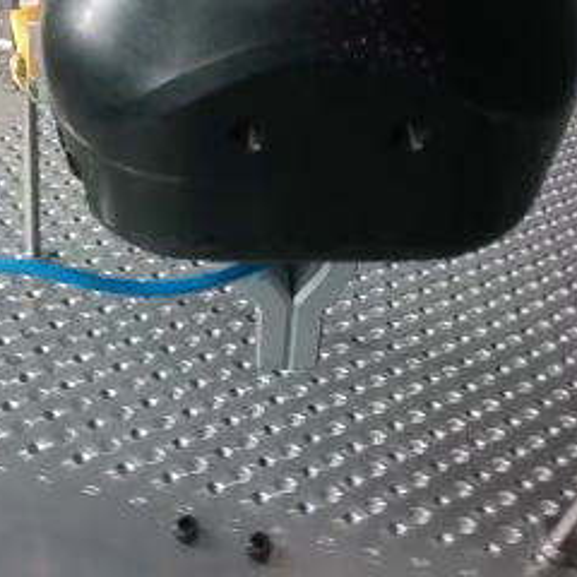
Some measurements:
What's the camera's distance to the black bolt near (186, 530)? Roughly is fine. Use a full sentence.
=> In this image, the depth of the black bolt near (186, 530) is roughly 30 cm.
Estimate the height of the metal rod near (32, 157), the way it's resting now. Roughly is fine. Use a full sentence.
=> In this pose, the height of the metal rod near (32, 157) is 9 cm.
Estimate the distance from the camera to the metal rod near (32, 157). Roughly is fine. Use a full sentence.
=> The depth at the metal rod near (32, 157) is 38 cm.
